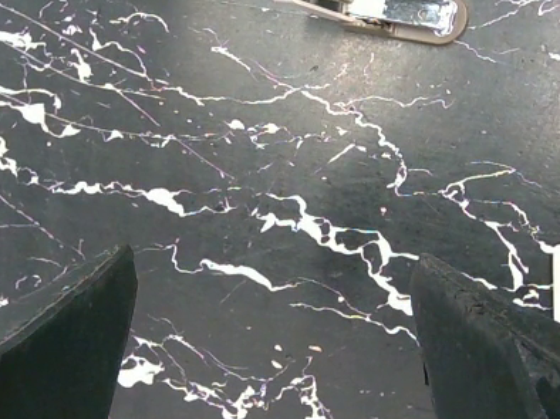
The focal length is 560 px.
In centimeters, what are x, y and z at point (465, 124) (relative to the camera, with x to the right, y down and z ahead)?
(10.2, -4.7, 30.6)

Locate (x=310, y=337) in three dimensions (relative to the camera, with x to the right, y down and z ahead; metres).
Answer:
(0.019, 0.080, 0.352)

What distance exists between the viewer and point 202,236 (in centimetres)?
35.8

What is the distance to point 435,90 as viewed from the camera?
30.7cm

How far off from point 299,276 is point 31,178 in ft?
0.65

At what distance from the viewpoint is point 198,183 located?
1.154ft

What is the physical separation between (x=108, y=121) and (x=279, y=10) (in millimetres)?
131

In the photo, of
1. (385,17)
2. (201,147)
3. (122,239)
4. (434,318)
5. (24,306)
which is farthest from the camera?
(122,239)

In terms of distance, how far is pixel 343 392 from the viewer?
1.158 ft

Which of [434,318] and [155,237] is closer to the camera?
[434,318]

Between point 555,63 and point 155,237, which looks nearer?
point 555,63

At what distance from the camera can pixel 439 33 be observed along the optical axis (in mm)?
299

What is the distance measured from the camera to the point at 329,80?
1.050 feet

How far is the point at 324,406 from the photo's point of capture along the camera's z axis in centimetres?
35.8

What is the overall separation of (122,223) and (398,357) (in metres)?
0.20

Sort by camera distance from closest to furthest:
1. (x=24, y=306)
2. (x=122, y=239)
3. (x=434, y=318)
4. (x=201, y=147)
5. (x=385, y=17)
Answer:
(x=24, y=306)
(x=434, y=318)
(x=385, y=17)
(x=201, y=147)
(x=122, y=239)

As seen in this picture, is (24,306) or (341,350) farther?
(341,350)

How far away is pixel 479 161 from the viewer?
308mm

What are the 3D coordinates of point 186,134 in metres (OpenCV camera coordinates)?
(-0.058, -0.047, 0.348)

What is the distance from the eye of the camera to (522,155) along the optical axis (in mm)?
302

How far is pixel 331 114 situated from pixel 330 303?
11.5cm

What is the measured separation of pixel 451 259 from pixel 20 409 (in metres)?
0.27

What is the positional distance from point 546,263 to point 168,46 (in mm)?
255
